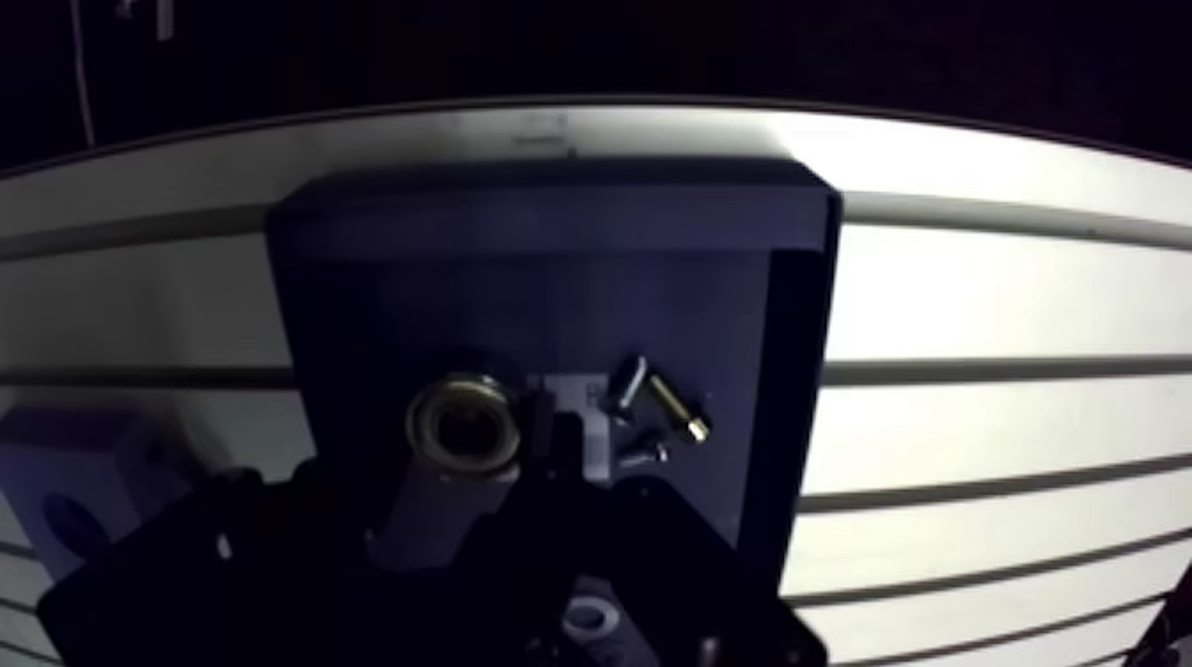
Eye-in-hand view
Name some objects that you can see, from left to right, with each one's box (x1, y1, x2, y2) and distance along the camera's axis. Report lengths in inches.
- gray block with hole: [0, 406, 202, 580]; 7.1 in
- metal bearing ring: [406, 374, 520, 477]; 7.1 in
- brass bolt: [649, 373, 711, 443]; 7.0 in

